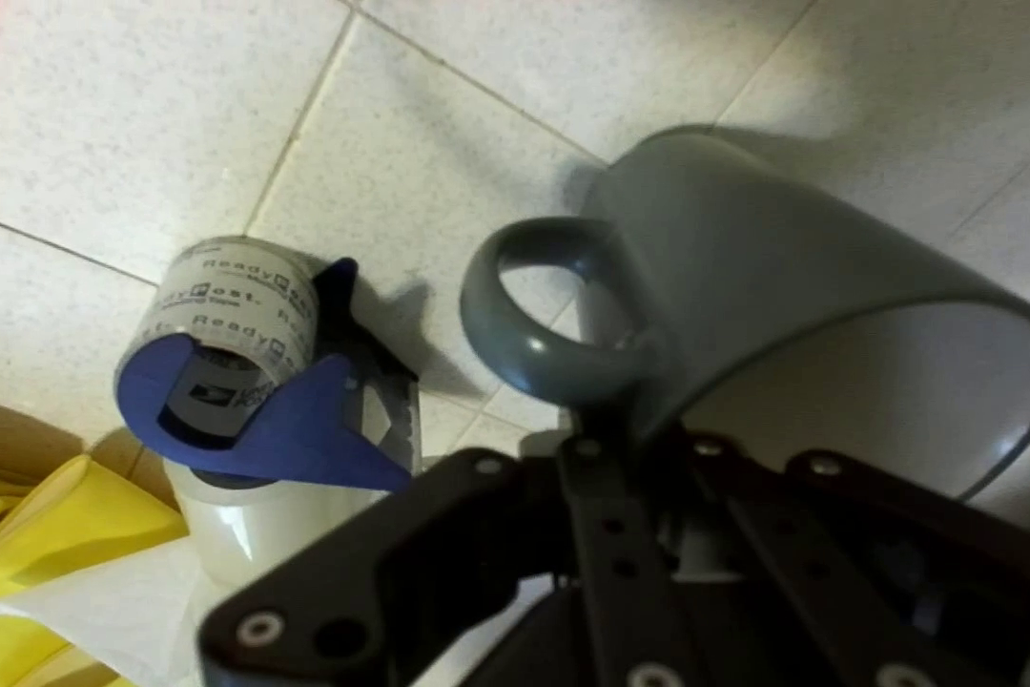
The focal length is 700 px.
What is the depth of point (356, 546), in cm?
9.9
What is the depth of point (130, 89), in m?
0.190
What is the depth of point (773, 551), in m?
0.091
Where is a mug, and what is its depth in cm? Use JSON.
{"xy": [792, 332], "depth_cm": 11.6}
